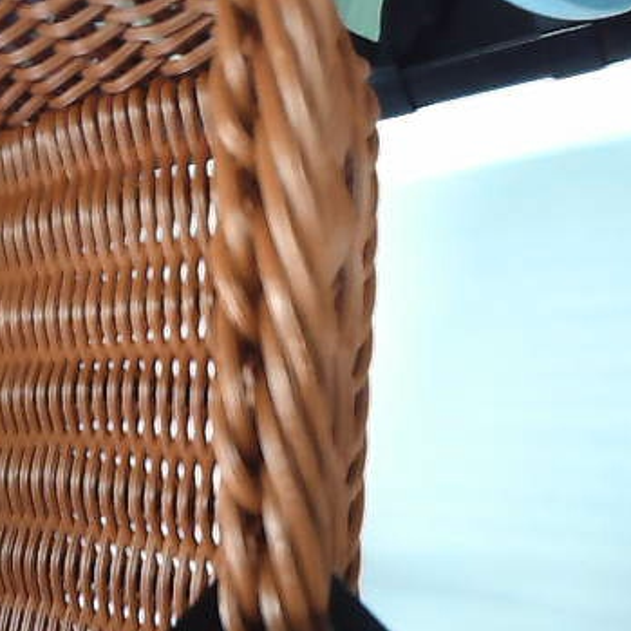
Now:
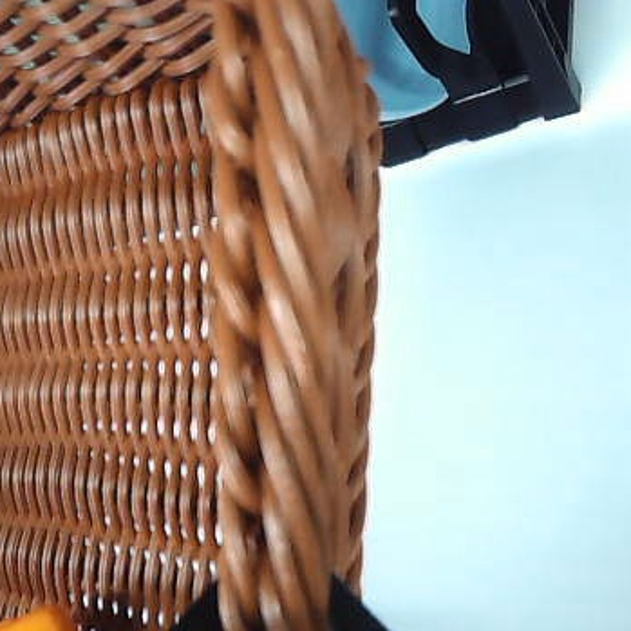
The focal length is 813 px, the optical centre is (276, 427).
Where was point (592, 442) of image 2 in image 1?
out of view
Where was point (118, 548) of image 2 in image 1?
moved
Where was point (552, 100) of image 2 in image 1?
out of view
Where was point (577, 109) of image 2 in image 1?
out of view
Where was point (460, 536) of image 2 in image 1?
[619, 487]
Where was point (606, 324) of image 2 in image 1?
out of view
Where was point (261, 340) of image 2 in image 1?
moved
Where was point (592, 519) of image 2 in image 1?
out of view
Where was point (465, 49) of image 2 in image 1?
out of view
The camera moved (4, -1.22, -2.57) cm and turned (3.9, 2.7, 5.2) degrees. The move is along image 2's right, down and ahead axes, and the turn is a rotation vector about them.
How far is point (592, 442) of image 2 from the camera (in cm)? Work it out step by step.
Same point in image 1: out of view, so can't triangulate
Depth by eye ~ 31.4 cm
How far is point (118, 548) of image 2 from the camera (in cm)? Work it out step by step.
Same point in image 1: it moved, so can't triangulate
Depth by eye ~ 20.0 cm
